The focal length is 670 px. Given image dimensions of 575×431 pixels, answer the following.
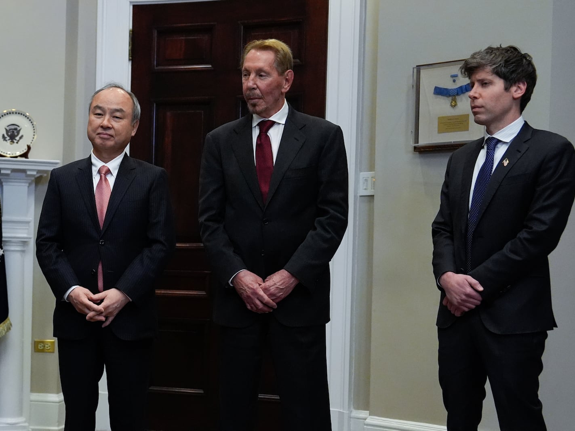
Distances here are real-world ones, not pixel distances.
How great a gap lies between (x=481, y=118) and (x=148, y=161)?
210 centimetres

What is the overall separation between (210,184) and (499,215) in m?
1.01

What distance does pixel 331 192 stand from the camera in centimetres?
234

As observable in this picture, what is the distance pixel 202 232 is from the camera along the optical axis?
7.91 ft

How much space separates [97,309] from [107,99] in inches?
31.3

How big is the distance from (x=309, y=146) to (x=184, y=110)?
60.8 inches

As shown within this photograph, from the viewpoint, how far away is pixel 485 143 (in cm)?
226

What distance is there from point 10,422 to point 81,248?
5.27ft

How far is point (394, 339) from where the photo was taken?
3.17 m

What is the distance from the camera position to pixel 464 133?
3021 millimetres

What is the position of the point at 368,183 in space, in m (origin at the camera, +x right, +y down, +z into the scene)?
(0.41, -0.16, 3.40)

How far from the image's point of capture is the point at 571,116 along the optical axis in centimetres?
289

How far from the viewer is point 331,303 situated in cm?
344

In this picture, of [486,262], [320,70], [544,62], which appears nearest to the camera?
[486,262]

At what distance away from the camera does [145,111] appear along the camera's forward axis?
3774 millimetres

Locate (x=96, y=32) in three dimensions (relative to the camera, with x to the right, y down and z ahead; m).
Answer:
(-1.10, -1.05, 3.83)

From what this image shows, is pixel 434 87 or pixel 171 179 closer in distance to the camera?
pixel 434 87

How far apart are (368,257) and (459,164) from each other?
1169mm

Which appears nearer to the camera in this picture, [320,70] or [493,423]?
[493,423]

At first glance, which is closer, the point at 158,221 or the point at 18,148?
the point at 158,221

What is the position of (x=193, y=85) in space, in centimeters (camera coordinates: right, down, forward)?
(-53, -73, 372)

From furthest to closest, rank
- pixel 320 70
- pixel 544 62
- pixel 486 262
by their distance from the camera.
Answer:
pixel 320 70 → pixel 544 62 → pixel 486 262

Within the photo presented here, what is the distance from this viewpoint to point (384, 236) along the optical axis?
322 centimetres
